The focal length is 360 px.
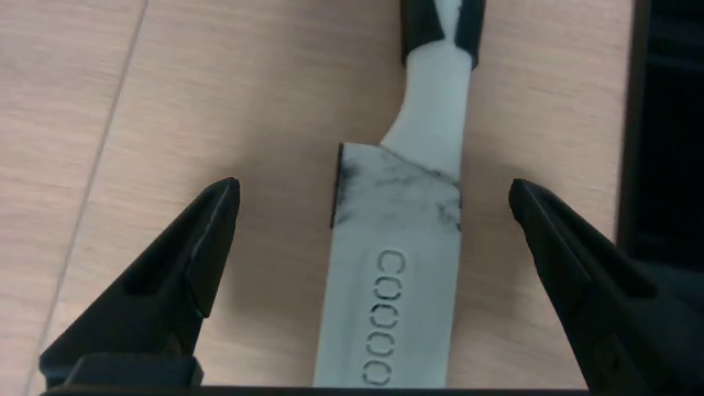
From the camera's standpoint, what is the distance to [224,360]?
13.2cm

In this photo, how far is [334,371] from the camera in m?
0.102

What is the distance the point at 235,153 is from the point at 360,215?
6.2cm

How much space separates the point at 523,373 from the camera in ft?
0.425

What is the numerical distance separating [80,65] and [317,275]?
0.126 metres

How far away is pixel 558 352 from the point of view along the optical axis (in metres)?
0.131

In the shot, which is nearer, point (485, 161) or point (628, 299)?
point (628, 299)

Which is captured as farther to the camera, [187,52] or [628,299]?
[187,52]

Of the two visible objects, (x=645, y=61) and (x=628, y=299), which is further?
(x=645, y=61)

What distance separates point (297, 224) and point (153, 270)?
0.199 ft

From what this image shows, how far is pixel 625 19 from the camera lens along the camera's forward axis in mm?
143

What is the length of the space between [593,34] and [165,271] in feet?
0.566

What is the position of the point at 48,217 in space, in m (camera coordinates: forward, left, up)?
(0.137, 0.117, -0.008)

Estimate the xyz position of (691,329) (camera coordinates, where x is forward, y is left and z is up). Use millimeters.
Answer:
(68, -65, -25)

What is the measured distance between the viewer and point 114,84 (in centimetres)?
14.1

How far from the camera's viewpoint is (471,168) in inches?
5.44

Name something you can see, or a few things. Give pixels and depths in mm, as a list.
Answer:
- knife [402,238]: 104 mm

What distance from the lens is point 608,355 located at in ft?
0.252
